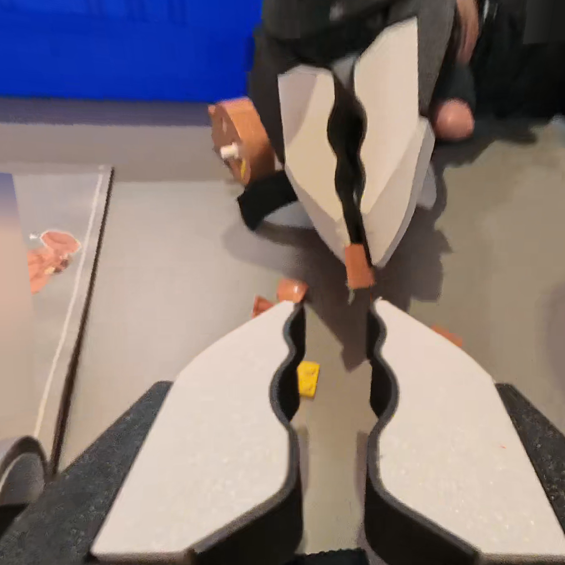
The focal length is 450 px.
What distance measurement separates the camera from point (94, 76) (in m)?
0.33

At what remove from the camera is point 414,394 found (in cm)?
8.6

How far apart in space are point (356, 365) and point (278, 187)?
0.341 ft

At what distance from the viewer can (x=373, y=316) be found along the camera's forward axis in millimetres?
115

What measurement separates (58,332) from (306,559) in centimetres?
13.9

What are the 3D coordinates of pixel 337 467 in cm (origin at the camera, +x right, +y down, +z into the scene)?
(2.3, 7.4, 16.7)

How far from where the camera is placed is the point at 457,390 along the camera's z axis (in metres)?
0.09

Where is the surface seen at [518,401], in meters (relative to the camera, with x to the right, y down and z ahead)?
(0.047, 0.024, 0.081)

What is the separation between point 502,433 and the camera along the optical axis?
0.242ft

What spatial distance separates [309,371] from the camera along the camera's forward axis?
0.19 metres

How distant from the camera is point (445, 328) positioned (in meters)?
0.22

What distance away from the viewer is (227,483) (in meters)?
0.07

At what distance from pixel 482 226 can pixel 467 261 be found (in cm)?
3.6
